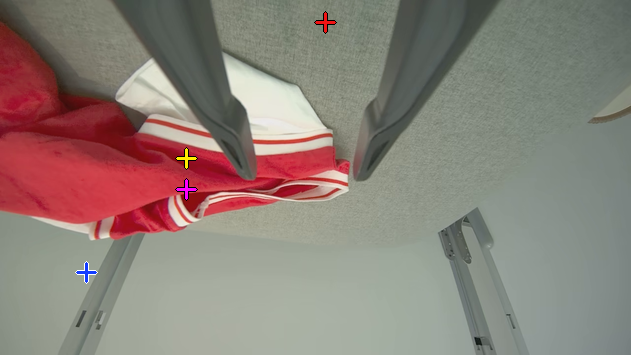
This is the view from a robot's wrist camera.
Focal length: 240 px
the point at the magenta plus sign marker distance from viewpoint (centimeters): 18.1
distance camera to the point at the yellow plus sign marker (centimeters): 18.9
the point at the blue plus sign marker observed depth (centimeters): 56.4
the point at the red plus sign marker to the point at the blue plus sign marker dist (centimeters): 77.2
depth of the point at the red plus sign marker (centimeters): 15.3
